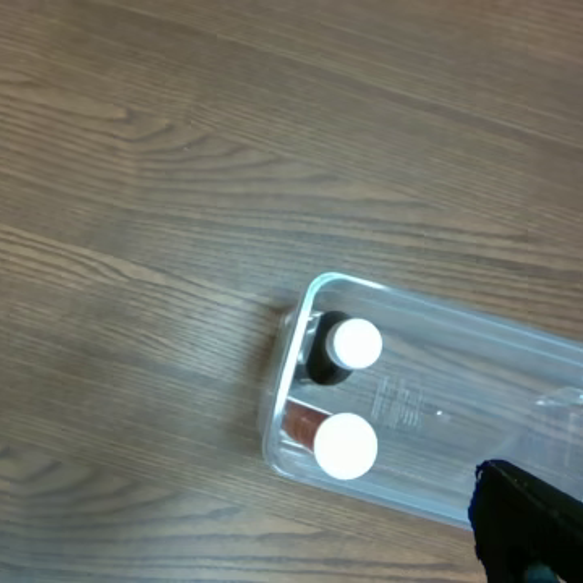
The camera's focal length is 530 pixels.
How far are the gripper fingertips from the container at <481, 389>? I need it in cm. Number only. 41.2
In the approach direction, what's the distance between the fingertips and the round white cap at <344, 438>? I need it in cm. Number only. 14.7
For alignment with the round white cap at <344, 438>, is a left correction of the hand required? Reply YES or NO. NO.
